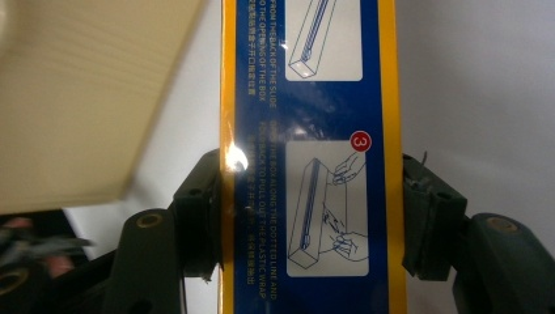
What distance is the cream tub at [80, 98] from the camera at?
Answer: About 24.6 cm.
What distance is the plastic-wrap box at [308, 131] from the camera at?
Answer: About 8.4 cm.
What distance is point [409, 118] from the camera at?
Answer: About 16.1 cm.
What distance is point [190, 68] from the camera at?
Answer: About 28.3 cm.
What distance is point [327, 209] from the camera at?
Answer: About 8.2 cm.
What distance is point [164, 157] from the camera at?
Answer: About 29.6 cm.
